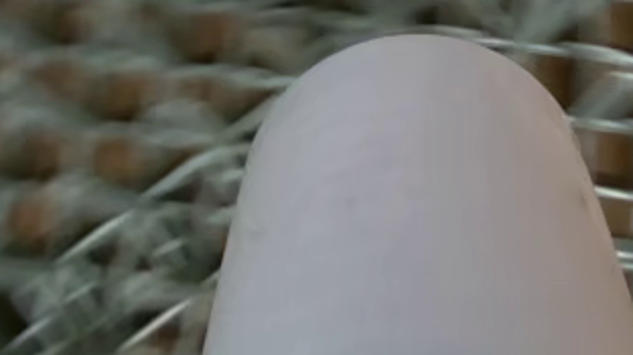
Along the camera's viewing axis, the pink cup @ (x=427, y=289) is 7.0 centimeters out.
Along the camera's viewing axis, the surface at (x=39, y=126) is 37.0 centimeters out.
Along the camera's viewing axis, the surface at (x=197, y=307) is 34.2 centimeters out.
